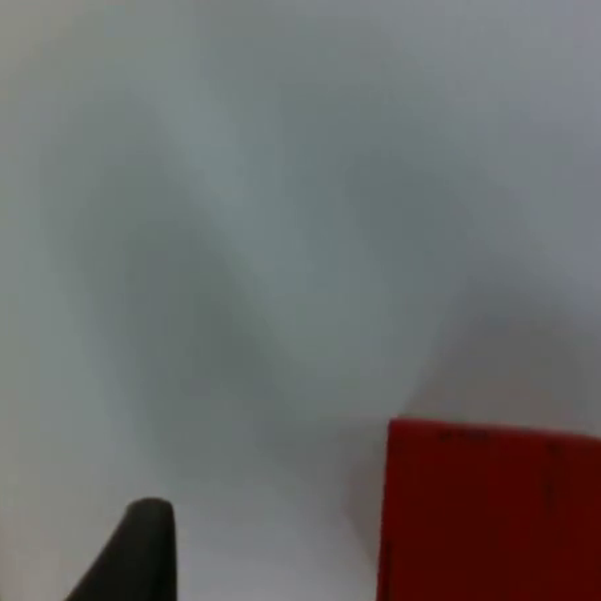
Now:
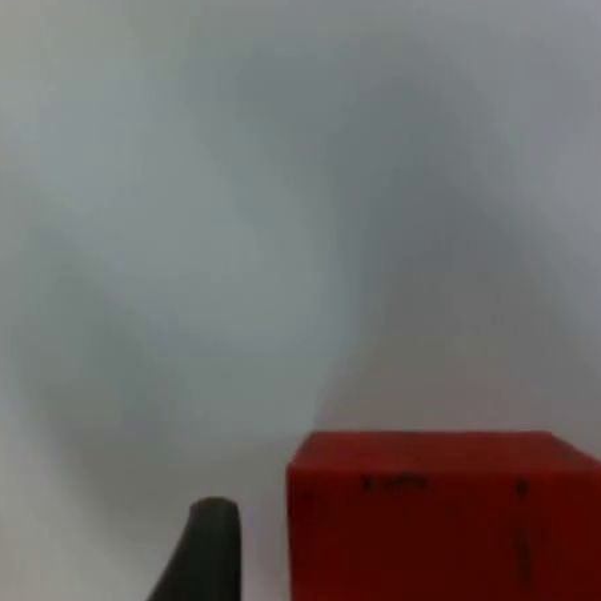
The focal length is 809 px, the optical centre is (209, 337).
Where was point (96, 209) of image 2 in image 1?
[250, 240]
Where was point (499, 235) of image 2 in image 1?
[553, 289]
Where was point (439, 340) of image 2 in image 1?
[500, 362]
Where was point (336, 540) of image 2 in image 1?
[416, 475]
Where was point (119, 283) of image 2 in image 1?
[261, 295]
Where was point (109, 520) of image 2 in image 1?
[234, 470]
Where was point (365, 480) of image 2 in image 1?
[440, 437]
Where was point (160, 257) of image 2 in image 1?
[294, 280]
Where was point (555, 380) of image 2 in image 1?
[585, 400]
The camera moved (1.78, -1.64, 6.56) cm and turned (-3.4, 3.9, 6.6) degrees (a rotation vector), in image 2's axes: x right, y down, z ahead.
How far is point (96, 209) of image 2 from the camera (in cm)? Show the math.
In image 1: (250, 240)
Lens distortion: small
With the camera's turn undone = (250, 240) rotated by (3.4, -3.9, -6.6) degrees = (181, 190)
Shift in x = 181 - 96 = 85 px
Pixels from centre = 181 - 209 = -28 px
Depth = (focal length · move right - pixels from centre · move ahead) / shift = (809 · 1.78 - (-28) · 6.56) / 85 = (1440.02 - (-183.68)) / 85 = 1623.7 / 85 = 19.1 cm
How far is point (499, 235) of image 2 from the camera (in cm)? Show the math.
In image 1: (553, 289)
Lens distortion: small
With the camera's turn undone = (553, 289) rotated by (3.4, -3.9, -6.6) degrees = (482, 207)
Shift in y = 207 - 235 = -28 px
Pixels from centre = 207 - 337 = -130 px
Depth = (focal length · move down - pixels from centre · move ahead) / shift = (809 · (-1.64) - (-130) · 6.56) / (-28) = (-1326.76 - (-852.8)) / (-28) = -473.96 / (-28) = 16.9 cm
